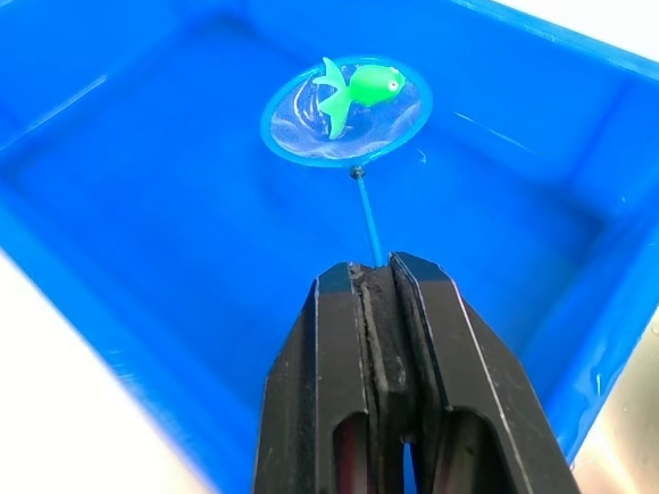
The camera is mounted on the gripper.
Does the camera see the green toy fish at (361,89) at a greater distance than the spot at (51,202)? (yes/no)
no
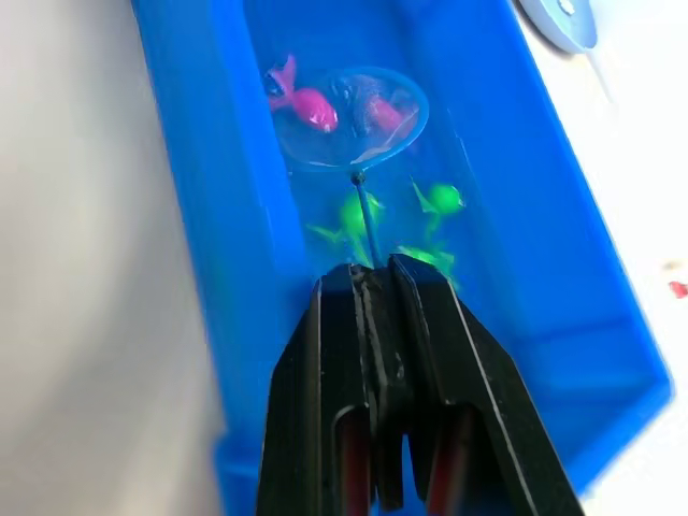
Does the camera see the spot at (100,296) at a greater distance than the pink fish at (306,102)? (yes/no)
no
